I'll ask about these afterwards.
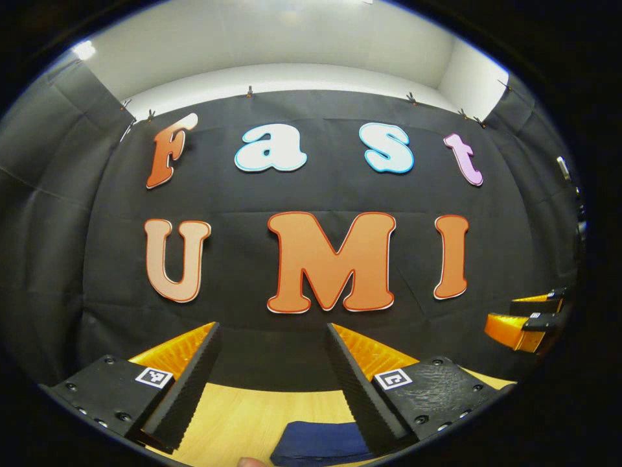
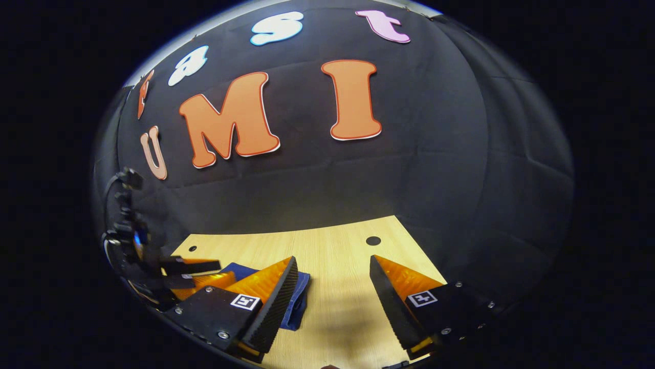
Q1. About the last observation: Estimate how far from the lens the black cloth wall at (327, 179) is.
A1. About 55.3 cm.

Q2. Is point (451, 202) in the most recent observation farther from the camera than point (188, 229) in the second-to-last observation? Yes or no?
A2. No.

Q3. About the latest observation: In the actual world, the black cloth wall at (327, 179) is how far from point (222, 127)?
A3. About 41.1 cm.

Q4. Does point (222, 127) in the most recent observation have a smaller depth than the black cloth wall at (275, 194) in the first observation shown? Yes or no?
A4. Yes.

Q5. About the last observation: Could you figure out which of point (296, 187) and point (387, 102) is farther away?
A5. Point (296, 187).

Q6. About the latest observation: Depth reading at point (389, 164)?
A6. About 52.6 cm.

